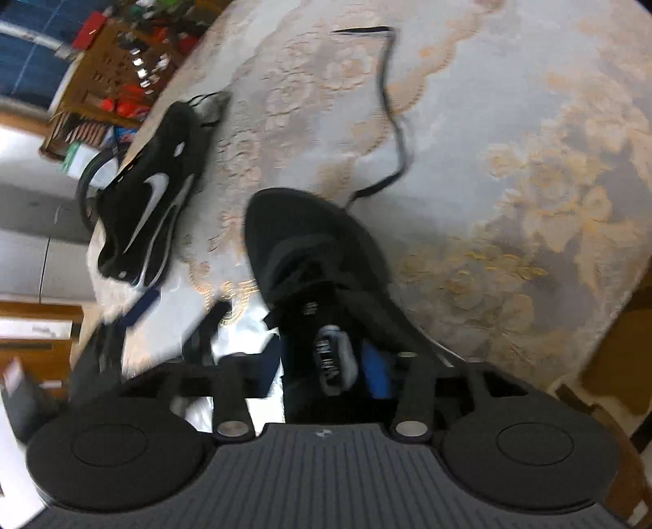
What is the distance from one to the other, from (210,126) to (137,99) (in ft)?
3.77

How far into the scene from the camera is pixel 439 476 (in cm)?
4.0

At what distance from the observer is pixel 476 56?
224 mm

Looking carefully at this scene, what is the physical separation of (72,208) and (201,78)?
1840mm

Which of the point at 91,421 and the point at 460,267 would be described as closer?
the point at 91,421

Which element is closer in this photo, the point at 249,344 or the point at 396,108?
the point at 396,108

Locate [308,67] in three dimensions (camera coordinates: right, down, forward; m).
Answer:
(-0.020, -0.249, 0.326)

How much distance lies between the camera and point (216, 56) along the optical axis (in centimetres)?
44.0

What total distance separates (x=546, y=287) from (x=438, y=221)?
106mm

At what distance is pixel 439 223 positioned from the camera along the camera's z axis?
9.32 inches

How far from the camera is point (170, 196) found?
1.223ft

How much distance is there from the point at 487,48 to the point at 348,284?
0.28 meters

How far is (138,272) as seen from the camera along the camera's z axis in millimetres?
380

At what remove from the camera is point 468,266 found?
222 mm

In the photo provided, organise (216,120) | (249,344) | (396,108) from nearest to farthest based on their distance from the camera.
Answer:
(396,108)
(249,344)
(216,120)

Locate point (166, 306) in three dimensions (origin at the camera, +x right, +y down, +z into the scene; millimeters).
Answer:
(-234, 62, 410)

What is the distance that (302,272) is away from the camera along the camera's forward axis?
0.673 feet
